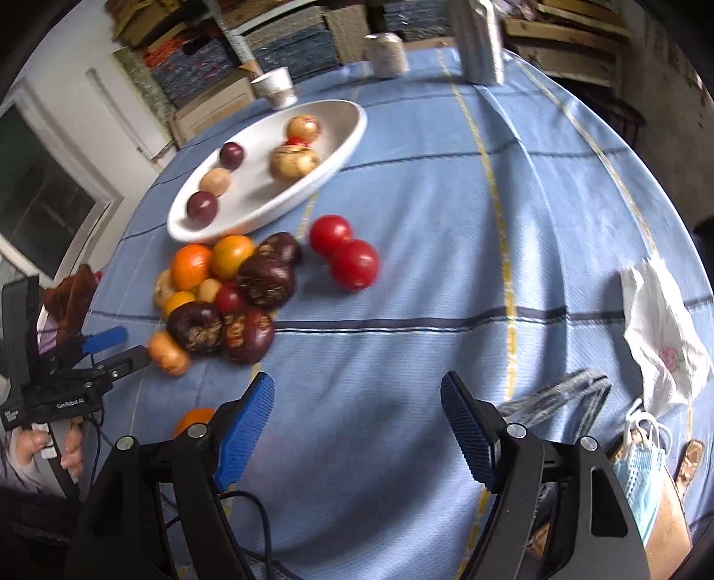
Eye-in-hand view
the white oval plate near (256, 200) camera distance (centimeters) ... 26
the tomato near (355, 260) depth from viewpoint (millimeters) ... 158
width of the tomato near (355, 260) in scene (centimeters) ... 3
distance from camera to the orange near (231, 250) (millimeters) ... 193
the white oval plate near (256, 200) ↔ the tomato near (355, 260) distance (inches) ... 6
